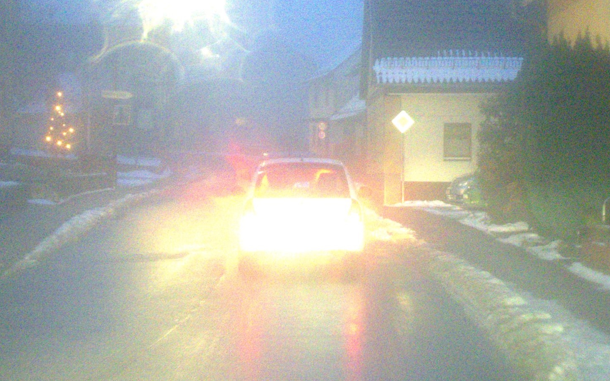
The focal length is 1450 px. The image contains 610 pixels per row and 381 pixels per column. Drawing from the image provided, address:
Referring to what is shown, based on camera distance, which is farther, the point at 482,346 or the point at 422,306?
the point at 422,306

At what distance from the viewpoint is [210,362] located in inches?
415

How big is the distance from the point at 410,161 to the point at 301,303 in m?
20.6

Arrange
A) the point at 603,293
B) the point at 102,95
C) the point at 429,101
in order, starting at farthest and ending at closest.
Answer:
1. the point at 102,95
2. the point at 429,101
3. the point at 603,293

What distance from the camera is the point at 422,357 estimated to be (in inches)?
1466

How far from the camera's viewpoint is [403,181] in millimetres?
37746

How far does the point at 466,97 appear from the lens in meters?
37.7

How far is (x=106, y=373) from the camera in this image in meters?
10.1

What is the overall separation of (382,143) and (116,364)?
2733cm

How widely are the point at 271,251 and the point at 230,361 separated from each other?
6.63 m

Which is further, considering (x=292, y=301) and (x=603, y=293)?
(x=292, y=301)

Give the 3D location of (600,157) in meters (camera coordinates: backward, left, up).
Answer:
(-19.23, -3.93, 0.43)

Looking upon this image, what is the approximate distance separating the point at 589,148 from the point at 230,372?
10372 mm

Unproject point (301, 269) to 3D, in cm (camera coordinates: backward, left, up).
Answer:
(-1707, 4, -93)

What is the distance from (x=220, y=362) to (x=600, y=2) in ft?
53.6

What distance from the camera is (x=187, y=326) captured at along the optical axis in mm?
12520

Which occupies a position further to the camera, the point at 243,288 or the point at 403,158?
the point at 403,158

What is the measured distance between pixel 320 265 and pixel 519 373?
273 inches

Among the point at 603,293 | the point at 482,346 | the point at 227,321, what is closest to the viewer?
the point at 482,346

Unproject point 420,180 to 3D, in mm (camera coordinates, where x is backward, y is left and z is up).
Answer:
(-37702, -3001, 259)

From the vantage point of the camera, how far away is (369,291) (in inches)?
675

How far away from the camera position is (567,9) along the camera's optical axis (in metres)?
28.0

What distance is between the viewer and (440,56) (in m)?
37.7
